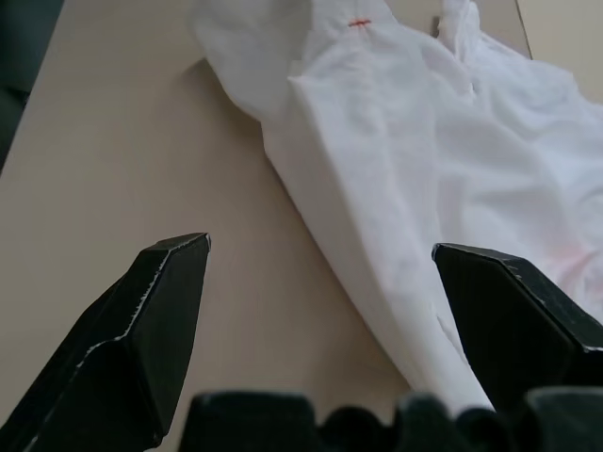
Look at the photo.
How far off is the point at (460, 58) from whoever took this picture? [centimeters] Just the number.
26.4
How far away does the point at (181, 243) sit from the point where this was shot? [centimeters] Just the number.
8.4
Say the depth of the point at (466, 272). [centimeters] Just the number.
8.4
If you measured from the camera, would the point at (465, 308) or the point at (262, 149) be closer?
point at (465, 308)
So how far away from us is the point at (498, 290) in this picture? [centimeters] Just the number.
7.1
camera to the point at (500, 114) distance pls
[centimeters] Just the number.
26.9
